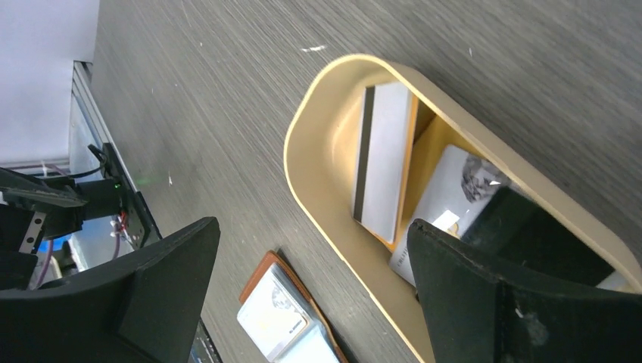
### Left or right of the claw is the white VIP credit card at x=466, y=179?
To bring the tool in line with the white VIP credit card at x=466, y=179, nudge it right.

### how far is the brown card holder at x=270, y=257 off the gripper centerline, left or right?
The lateral shift required before the jaws line up with the brown card holder is 3.9 cm to the left.

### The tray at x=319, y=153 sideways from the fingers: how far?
Measured sideways from the fingers, the position of the tray is 0.5 cm to the right.

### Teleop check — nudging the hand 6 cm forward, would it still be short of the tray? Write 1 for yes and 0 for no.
1

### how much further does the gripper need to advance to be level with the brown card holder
Only counting the approach direction, the brown card holder is forward of the fingertip plane by 5.9 cm.

